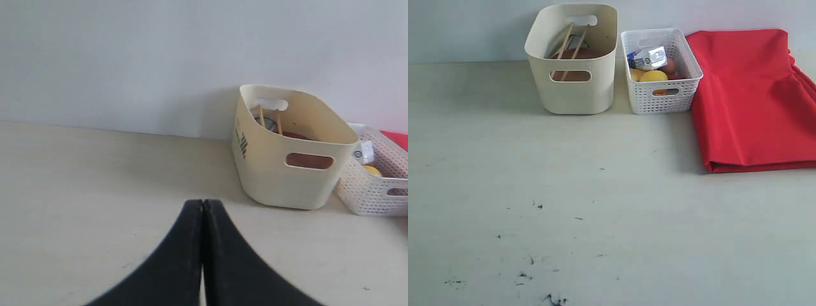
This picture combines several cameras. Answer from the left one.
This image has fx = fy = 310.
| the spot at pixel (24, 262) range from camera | 38.3 centimeters |
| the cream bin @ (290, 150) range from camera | 47.6 centimeters |
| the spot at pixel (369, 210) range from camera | 56.1 centimeters |
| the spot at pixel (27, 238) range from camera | 41.4 centimeters |
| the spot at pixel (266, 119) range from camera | 68.6 centimeters |
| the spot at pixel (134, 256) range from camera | 41.5 centimeters |
